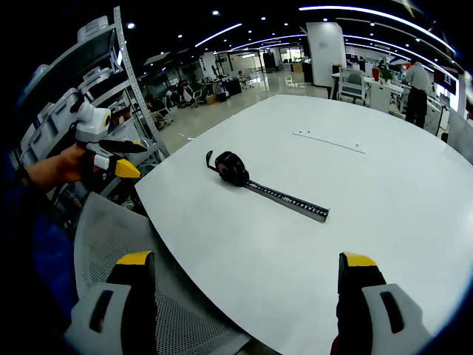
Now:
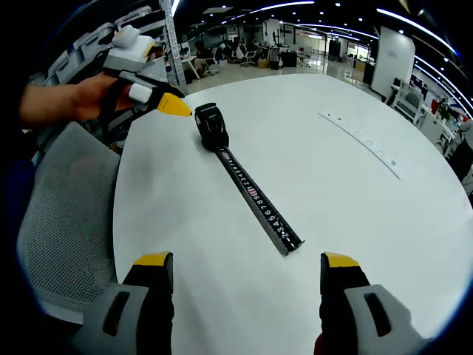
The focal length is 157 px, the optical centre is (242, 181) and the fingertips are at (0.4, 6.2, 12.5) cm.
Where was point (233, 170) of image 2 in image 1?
[265, 192]
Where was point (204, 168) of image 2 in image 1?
[242, 199]
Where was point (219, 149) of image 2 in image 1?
[245, 182]
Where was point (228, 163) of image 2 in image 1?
[258, 189]
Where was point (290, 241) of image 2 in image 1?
[323, 212]
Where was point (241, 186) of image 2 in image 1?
[277, 199]
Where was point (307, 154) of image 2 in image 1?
[302, 166]
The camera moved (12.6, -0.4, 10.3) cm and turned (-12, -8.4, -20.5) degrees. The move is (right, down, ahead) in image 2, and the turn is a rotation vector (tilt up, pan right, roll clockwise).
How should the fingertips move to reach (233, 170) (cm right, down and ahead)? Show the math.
In image 1: (265, 192)
Lens distortion: small
With the camera's turn undone = (265, 192) rotated by (12, 8.4, 20.5) degrees = (289, 171)
Parallax in x = 289 − 233 = 56 px
Pixels from centre = 289 − 242 = 47 px
Depth = (focal length × move right − pixels from centre × move ahead) / parallax = (157 × 12.6 − 47 × 10.3) / 56 = (1978.2 − 484.1) / 56 = 1494.1 / 56 = 26.7 cm
Right of the camera ≈ -1.7 cm
Down from the camera ≈ -1.9 cm
Offset = (right, down, depth) − fingertips = (-1.7, -1.9, 26.7) − (0.4, 6.2, 12.5) = (-2.1, -8.1, 14.2) cm
Would the fingertips close on that exact spot? no
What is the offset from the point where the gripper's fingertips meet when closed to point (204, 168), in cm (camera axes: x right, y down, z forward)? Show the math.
In image 1: (242, 199)
Lens distortion: small
With the camera's turn undone = (242, 199) rotated by (12, 8.4, 20.5) degrees = (264, 170)
Parallax in x = 264 − 204 = 60 px
Pixels from centre = 264 − 242 = 22 px
Depth = (focal length × move right − pixels from centre × move ahead) / parallax = (157 × 12.6 − 22 × 10.3) / 60 = (1978.2 − 226.6) / 60 = 1751.6 / 60 = 29.2 cm
Right of the camera ≈ -7.3 cm
Down from the camera ≈ -2.5 cm
Offset = (right, down, depth) − fingertips = (-7.3, -2.5, 29.2) − (0.4, 6.2, 12.5) = (-7.7, -8.7, 16.7) cm
Would the fingertips close on that exact spot? no
